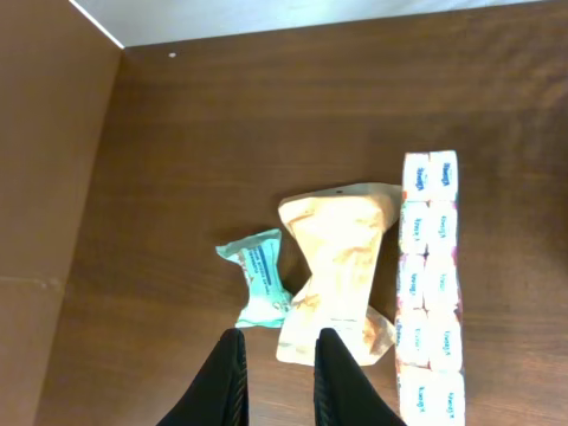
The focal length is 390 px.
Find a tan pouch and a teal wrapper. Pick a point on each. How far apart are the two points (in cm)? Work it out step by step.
Tan pouch: at (334, 272), depth ≈ 44.4 cm
Teal wrapper: at (258, 278), depth ≈ 44.9 cm
Offset in the image plane ≈ 8.8 cm
Depth offset = 44.9 − 44.4 = 0.5 cm
Total distance = √(offset in the image plane² + depth offset²) = √(8.8² + 0.5²) = 8.8 cm
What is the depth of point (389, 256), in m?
0.458
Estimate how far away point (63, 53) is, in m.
0.564
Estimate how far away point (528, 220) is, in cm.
42.3
